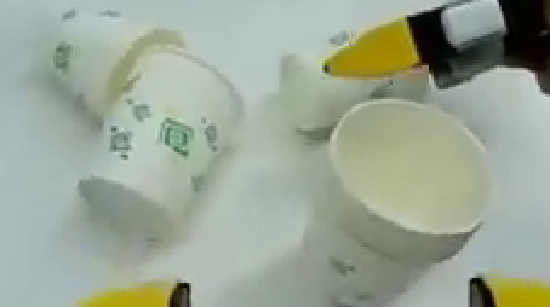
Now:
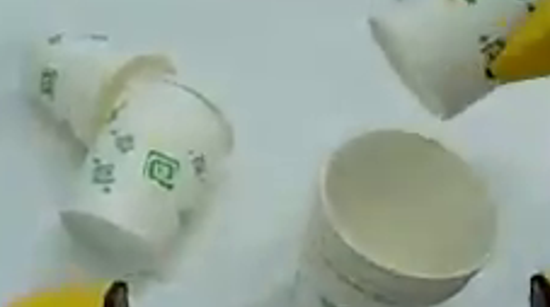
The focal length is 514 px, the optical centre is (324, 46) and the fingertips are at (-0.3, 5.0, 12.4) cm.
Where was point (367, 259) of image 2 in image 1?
[375, 217]
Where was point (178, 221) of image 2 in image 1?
[192, 186]
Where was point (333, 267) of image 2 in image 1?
[343, 228]
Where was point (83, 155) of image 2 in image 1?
[99, 126]
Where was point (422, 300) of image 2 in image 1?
[426, 258]
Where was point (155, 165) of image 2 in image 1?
[170, 132]
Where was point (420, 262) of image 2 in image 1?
[425, 219]
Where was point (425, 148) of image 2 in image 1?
[426, 117]
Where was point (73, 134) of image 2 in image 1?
[89, 106]
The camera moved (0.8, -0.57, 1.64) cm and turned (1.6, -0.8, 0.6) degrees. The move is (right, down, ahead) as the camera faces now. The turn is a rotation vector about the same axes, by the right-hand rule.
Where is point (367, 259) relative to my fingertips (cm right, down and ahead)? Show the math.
Same point in image 1: (375, 217)
Lens distortion: too large to triangulate
Estimated depth ≈ 16.5 cm
Right of the camera ≈ 1.4 cm
Down from the camera ≈ 7.3 cm
Offset = (right, down, depth) - fingertips = (1.4, 7.3, 16.5) - (-0.3, 5.0, 12.4) = (1.7, 2.3, 4.1) cm
Would the fingertips close on that exact spot? no
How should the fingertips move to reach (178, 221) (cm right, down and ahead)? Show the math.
Same point in image 1: (192, 186)
Lens distortion: too large to triangulate
Estimated depth ≈ 22.9 cm
Right of the camera ≈ -7.0 cm
Down from the camera ≈ 8.4 cm
Offset = (right, down, depth) - fingertips = (-7.0, 8.4, 22.9) - (-0.3, 5.0, 12.4) = (-6.7, 3.4, 10.5) cm
Would the fingertips close on that exact spot? no
